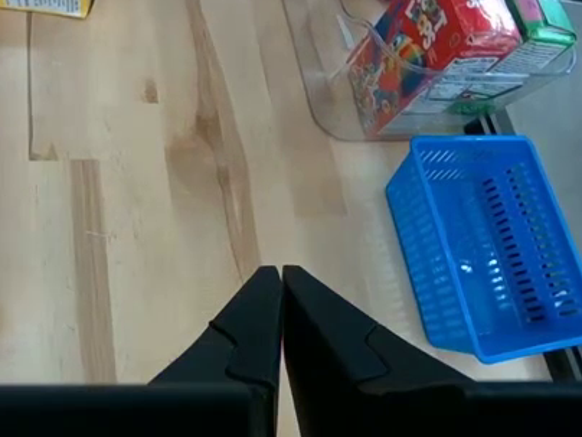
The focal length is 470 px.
Compared with the blue basket at <500, 243>, is point <35, 258> closer to the camera? True or false?
true
20 centimeters: is point <41, 100> farther than that from the camera? True or false?
true
Determine whether point <20, 355> or point <336, 116> is closer to the camera.
The closer one is point <20, 355>.
Work out how far the blue basket at <500, 243> is from point <20, 355>. No need to be exact.
It's about 35 centimeters.
